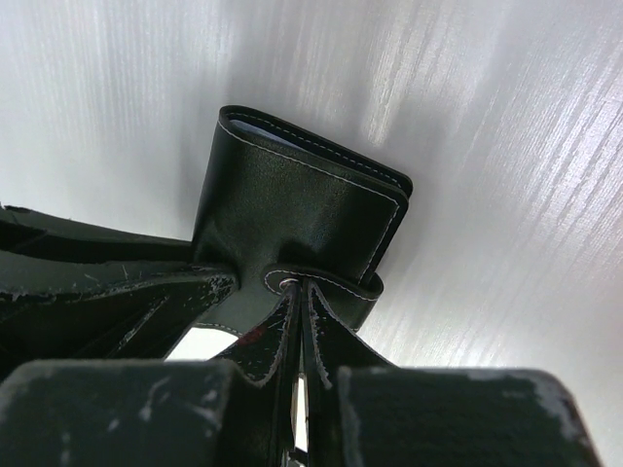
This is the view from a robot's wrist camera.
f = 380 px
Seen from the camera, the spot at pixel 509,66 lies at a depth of 10.9 cm.
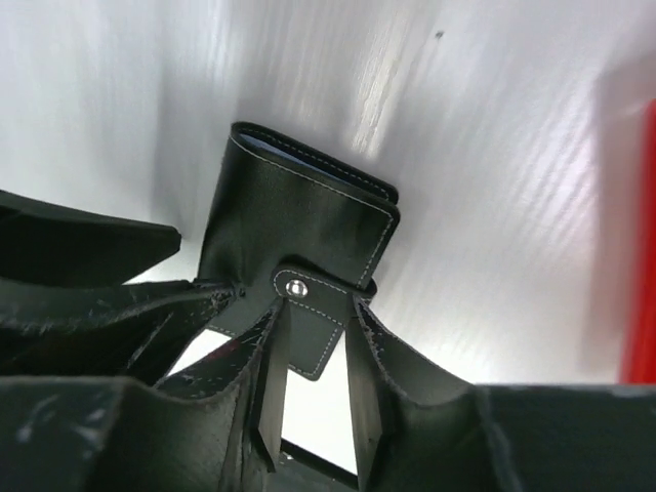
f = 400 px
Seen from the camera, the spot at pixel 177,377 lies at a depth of 7.6 cm.
